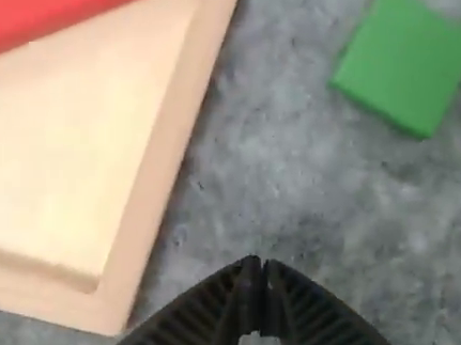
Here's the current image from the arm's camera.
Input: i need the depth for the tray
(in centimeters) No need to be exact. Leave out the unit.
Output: 14
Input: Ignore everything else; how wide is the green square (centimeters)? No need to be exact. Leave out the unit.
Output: 4
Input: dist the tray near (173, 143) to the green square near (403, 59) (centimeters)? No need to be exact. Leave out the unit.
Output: 7
